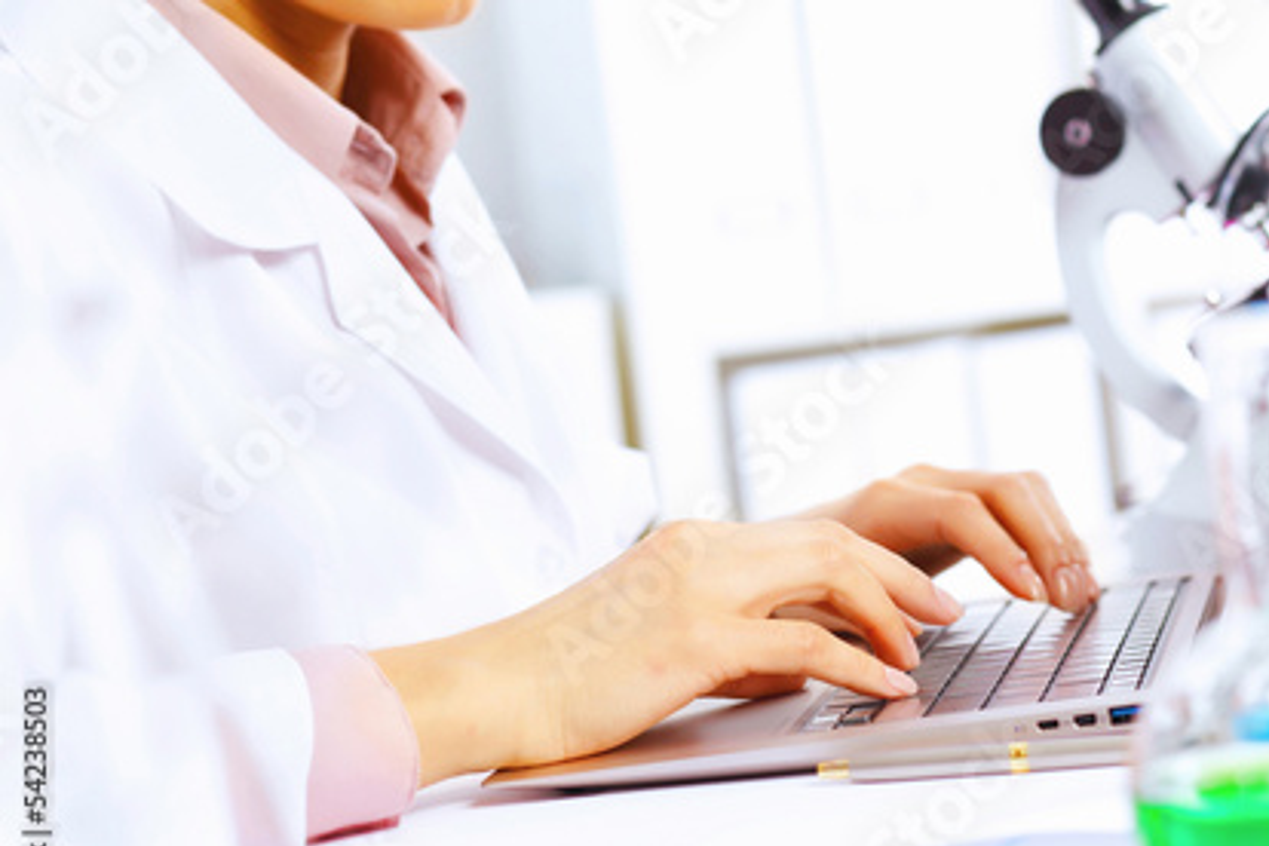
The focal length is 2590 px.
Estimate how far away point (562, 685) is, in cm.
81.5
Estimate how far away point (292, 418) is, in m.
1.05
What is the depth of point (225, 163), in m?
1.08
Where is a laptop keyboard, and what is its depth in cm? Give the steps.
Position in the image: (1022, 657)
Edge pixels: (804, 721), (1169, 617)
Size in the image = √((1169 − 804)² + (721 − 617)²) = 380 px
Actual size ≈ 13.0 cm
Depth = focal length × actual size / size in the image = 2590 × 13.0 / 380 = 88.6 cm
